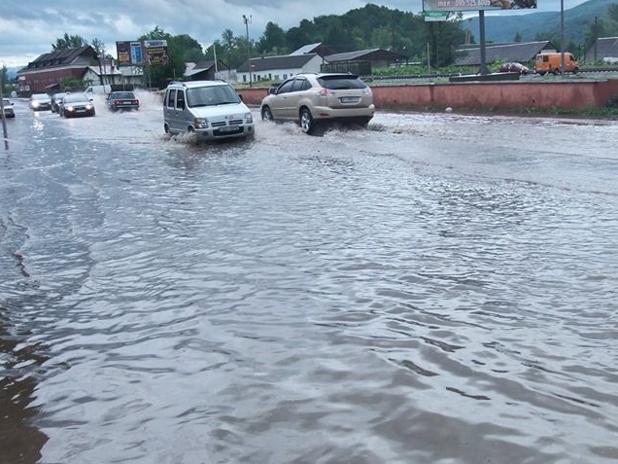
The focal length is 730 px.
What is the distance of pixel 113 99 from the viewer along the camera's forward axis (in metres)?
51.2

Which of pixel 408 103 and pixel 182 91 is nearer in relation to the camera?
pixel 182 91

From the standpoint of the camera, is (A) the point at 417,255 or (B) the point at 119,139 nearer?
(A) the point at 417,255

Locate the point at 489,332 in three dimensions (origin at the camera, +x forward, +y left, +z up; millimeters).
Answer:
(5053, -1264, -702)

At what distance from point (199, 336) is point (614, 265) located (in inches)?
146

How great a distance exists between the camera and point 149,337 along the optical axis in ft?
18.2

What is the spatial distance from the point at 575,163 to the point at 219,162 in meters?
7.47

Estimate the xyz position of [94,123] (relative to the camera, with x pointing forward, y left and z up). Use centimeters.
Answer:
(3740, 1078, 553)

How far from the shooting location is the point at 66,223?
10.6 meters

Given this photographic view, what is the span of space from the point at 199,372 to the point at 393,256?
292 centimetres

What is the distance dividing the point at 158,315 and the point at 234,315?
0.65 m

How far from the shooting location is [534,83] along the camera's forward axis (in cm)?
2414

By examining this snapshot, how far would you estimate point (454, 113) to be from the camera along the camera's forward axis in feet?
88.4

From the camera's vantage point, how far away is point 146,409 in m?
4.38

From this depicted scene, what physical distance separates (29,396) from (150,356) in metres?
0.79

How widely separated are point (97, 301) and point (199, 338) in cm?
156

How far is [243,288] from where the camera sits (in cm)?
651

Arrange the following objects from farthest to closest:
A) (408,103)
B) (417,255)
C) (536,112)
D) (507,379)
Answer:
(408,103) → (536,112) → (417,255) → (507,379)

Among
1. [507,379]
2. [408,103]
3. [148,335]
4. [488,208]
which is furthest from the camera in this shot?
[408,103]

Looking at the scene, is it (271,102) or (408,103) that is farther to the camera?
(408,103)

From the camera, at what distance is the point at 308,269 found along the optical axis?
6939 mm

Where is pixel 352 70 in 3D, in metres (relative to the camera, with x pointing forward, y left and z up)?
(72.80, -4.38, 16.38)

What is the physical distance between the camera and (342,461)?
142 inches
